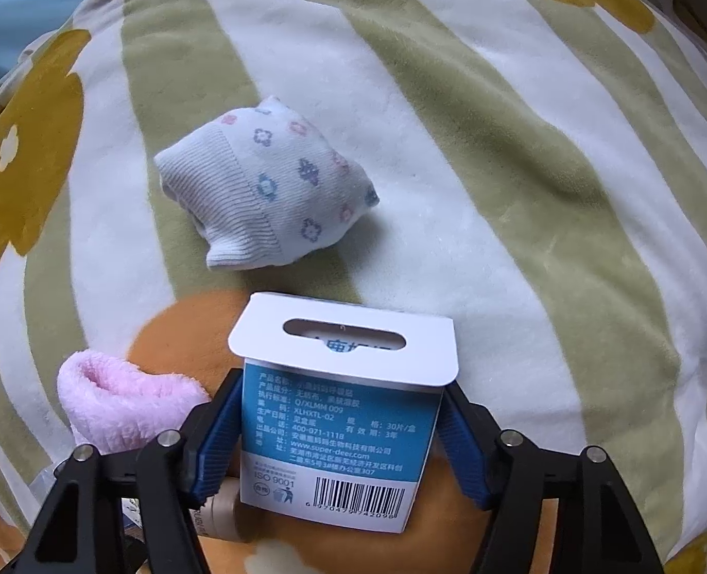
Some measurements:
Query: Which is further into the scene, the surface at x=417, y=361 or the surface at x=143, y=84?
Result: The surface at x=143, y=84.
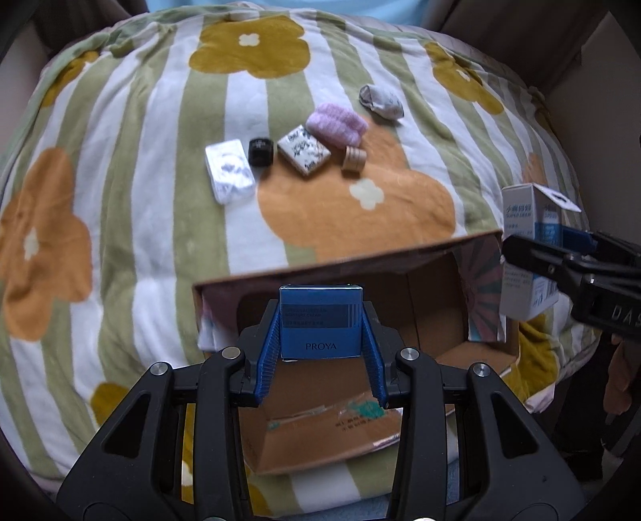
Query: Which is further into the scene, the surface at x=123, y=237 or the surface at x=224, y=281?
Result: The surface at x=123, y=237.
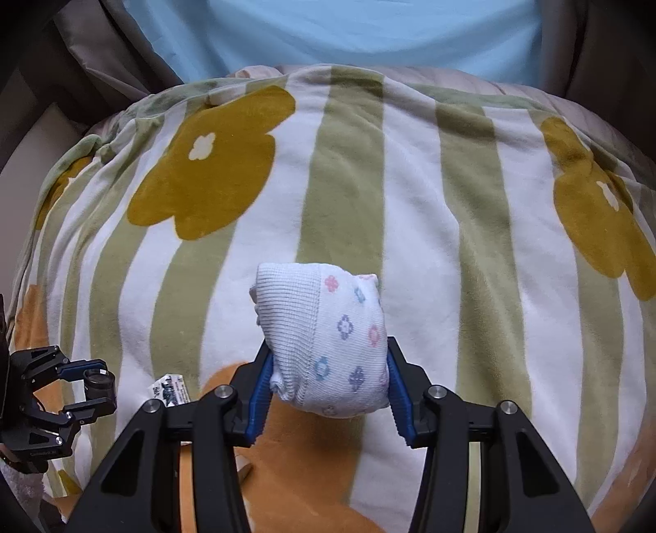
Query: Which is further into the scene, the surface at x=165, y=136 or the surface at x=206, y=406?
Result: The surface at x=165, y=136.
